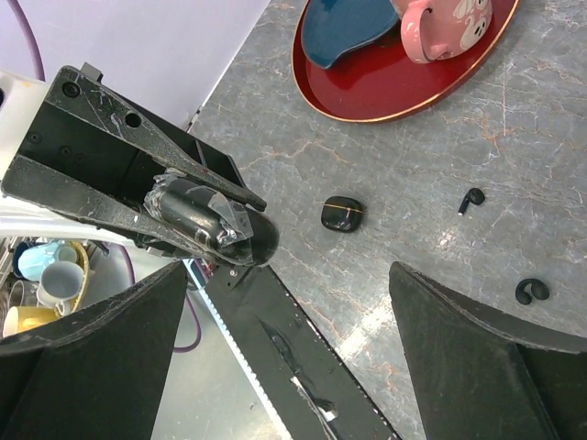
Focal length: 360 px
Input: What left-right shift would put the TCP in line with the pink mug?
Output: 15.7 centimetres right
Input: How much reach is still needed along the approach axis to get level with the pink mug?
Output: roughly 30.1 centimetres
